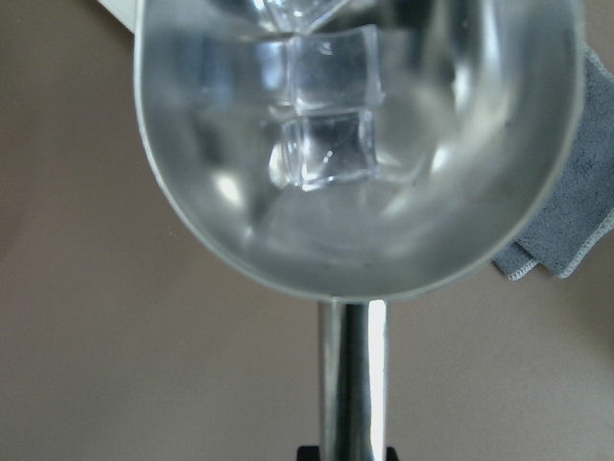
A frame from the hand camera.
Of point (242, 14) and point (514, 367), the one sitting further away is point (514, 367).
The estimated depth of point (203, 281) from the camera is 303 mm.
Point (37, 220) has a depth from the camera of 296 mm.
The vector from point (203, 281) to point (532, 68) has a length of 229 mm.
